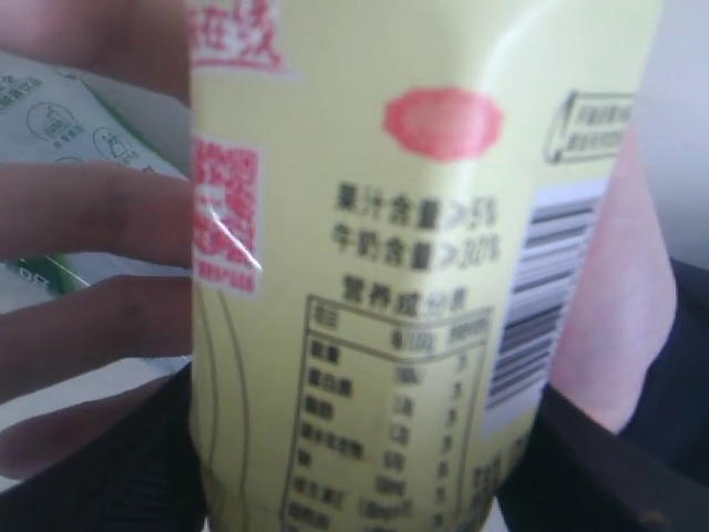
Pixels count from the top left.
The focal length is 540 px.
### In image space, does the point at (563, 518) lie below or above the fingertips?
below

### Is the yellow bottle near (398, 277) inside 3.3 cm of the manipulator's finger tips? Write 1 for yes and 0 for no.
0

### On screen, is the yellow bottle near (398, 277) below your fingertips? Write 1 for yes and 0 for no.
0

